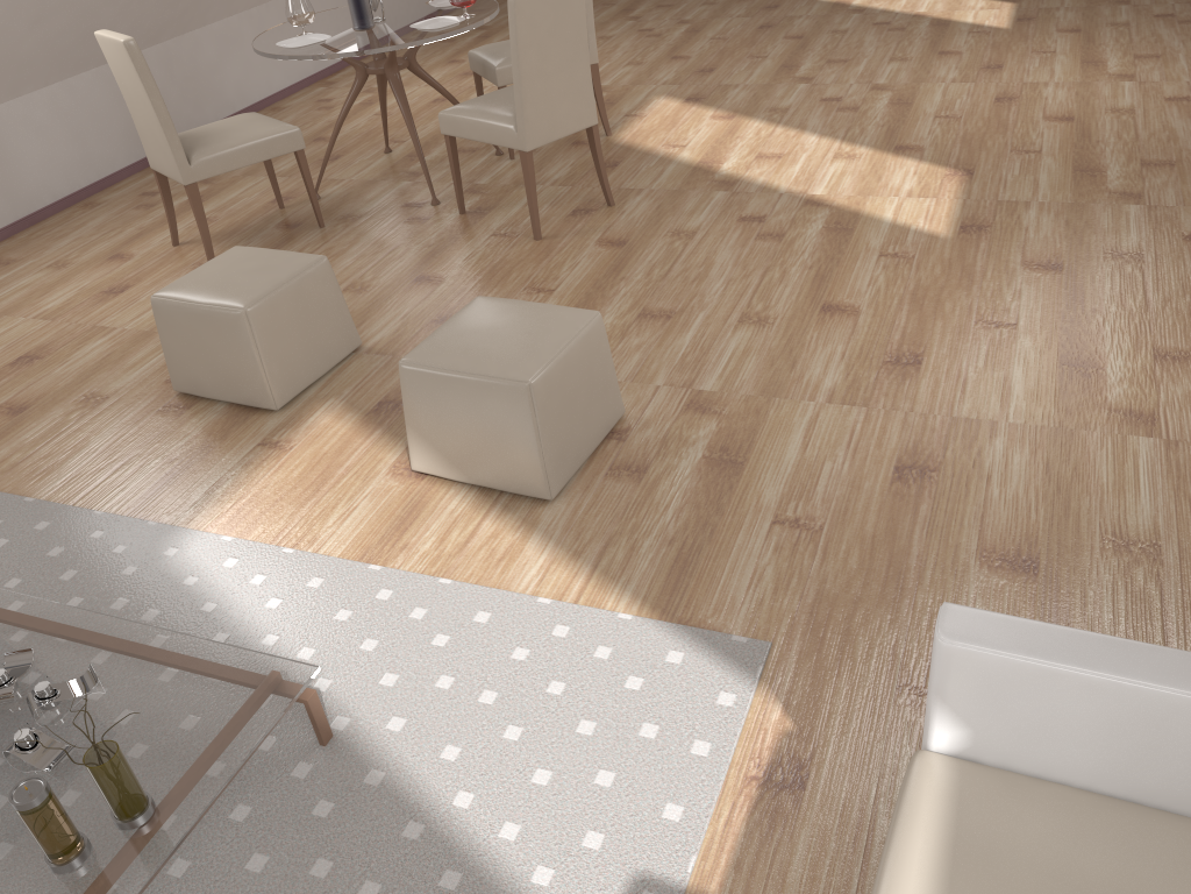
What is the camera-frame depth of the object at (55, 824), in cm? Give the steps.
Edge pixels: (19, 782), (77, 867)
Real size across the line of sight ≈ 18.1 cm
Size in the image = √((77 − 19)² + (867 − 782)²) = 103 px
Focal length ≈ 1030 px
Distance = focal length × real size / size in the image = 1030 × 18.1 / 103 = 181.0 cm
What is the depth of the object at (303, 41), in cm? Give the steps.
Edge pixels: (276, 45), (328, 34)
Real size across the line of sight ≈ 24.7 cm
Size in the image = √((328 − 276)² + (45 − 34)²) = 53 px
Distance = focal length × real size / size in the image = 1030 × 24.7 / 53 = 480.0 cm
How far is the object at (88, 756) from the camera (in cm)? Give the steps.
Edge pixels: (38, 682), (149, 818)
Real size across the line of sight ≈ 31.2 cm
Size in the image = √((149 − 38)² + (818 − 682)²) = 176 px
Distance = focal length × real size / size in the image = 1030 × 31.2 / 176 = 182.6 cm
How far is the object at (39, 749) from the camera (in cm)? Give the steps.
Edge pixels: (13, 734), (60, 761)
Real size across the line of sight ≈ 10.8 cm
Size in the image = √((60 − 13)² + (761 − 734)²) = 54 px
Distance = focal length × real size / size in the image = 1030 × 10.8 / 54 = 206.0 cm
